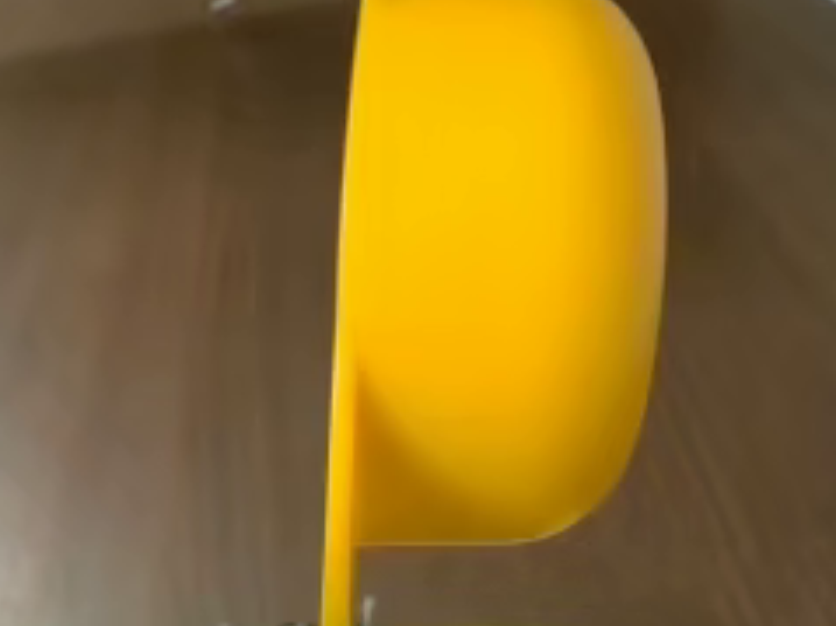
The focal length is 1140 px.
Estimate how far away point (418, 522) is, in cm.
10.5
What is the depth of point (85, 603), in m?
0.391
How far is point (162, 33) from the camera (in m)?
0.920
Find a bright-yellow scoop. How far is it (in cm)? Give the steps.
Position in the image: (501, 138)
Edges: (337, 304), (654, 321)
Size in the image = sqrt((654 - 337)^2 + (321 - 304)^2) = 317 px
Actual size ≈ 2.9 cm
Distance = focal length * actual size / size in the image = 1140 * 2.9 / 317 = 10.4 cm
